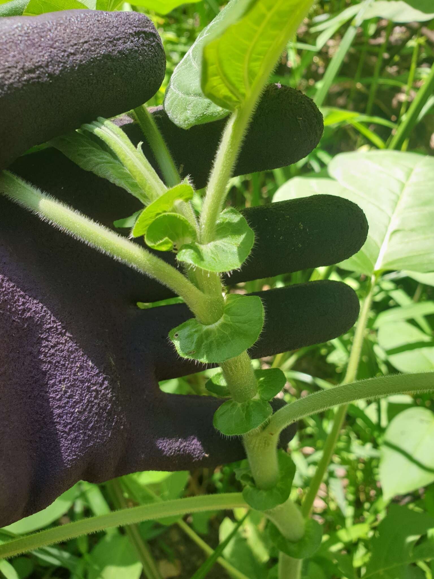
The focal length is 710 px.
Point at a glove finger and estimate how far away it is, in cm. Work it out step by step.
Position in the image: (277, 335)
Edges: (128, 347), (357, 306)
Size in the image = √((357 - 128)² + (347 - 306)²) = 233 px
Real size ≈ 8.6 cm
Depth = focal length × real size / size in the image = 710 × 8.6 / 233 = 26.2 cm
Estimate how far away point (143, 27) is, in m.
0.211
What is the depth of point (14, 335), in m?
0.224
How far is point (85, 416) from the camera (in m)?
0.229
